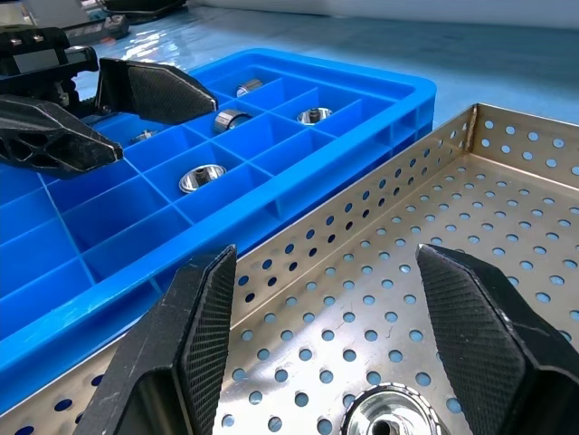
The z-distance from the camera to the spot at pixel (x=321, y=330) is 176 millimetres.
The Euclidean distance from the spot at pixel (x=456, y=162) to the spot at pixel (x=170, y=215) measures 203 millimetres.
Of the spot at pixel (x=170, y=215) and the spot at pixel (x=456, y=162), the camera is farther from the spot at pixel (x=456, y=162).
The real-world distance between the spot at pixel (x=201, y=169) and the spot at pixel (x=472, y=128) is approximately 196 millimetres.
